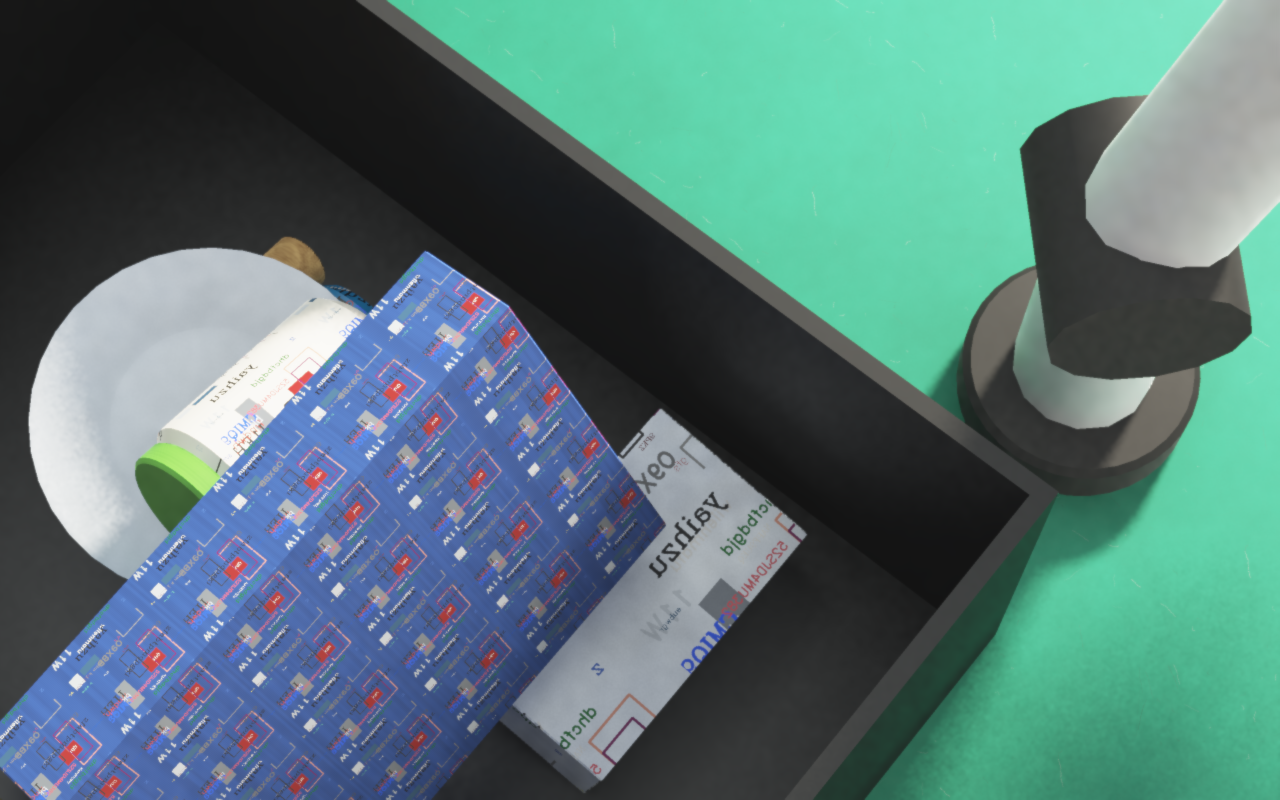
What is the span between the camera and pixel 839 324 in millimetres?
1467

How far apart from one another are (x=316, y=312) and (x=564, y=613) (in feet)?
0.624

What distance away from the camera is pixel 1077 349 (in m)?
1.262

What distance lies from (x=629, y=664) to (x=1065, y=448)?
264 mm

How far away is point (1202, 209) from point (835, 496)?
0.931 feet

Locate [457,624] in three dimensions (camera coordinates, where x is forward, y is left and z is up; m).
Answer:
(1.221, 0.084, -0.103)

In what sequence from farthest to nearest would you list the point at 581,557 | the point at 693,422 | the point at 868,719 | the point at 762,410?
the point at 693,422
the point at 762,410
the point at 581,557
the point at 868,719

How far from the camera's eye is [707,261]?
1.242m

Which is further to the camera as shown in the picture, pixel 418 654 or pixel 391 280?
pixel 391 280

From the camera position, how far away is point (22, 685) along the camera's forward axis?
138.5 centimetres

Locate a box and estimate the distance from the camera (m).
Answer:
[655, 606], 1.334 m

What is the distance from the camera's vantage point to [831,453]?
1328 mm

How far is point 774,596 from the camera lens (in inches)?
55.31

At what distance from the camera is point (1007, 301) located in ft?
4.705

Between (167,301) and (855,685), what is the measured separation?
406mm

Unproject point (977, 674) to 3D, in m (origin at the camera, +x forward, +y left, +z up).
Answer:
(1.393, -0.176, -0.143)

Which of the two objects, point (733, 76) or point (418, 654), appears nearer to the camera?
point (418, 654)

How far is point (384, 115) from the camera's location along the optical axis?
54.75 inches
